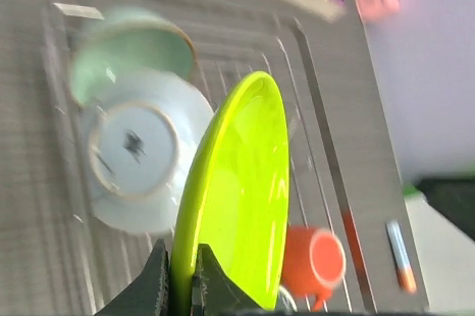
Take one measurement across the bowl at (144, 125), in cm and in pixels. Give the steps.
Actual size ≈ 14.4 cm
Edge pixels: (108, 226), (161, 73)
Apparent size = sqrt((161 - 108)^2 + (226 - 73)^2) = 162 px
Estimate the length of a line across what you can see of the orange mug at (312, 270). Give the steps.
Actual size ≈ 6.6 cm
Edge pixels: (310, 294), (318, 229)
Apparent size = sqrt((318 - 310)^2 + (294 - 229)^2) = 65 px
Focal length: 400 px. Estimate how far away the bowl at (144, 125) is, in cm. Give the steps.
Distance from the camera = focal length * actual size / apparent size = 400 * 14.4 / 162 = 35.6 cm
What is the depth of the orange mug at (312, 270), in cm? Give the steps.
Distance from the camera = focal length * actual size / apparent size = 400 * 6.6 / 65 = 40.6 cm
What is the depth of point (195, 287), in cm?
10.2
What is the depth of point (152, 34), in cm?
33.7
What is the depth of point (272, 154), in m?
0.221
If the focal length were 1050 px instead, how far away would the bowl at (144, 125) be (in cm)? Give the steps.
Distance from the camera = focal length * actual size / apparent size = 1050 * 14.4 / 162 = 93.3 cm
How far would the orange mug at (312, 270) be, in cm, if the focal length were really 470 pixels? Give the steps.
Distance from the camera = focal length * actual size / apparent size = 470 * 6.6 / 65 = 47.7 cm
